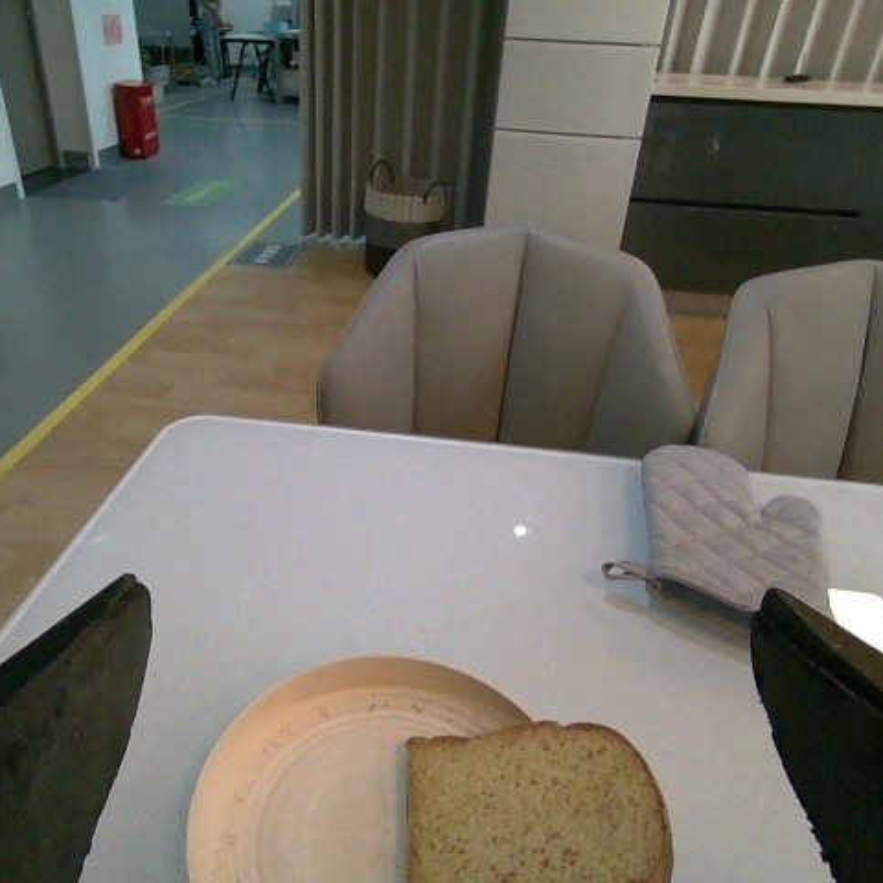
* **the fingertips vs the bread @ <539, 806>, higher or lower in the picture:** higher
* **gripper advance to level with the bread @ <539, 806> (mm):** 171
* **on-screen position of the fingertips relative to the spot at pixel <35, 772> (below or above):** above
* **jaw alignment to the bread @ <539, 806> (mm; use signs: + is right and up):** +79, -299
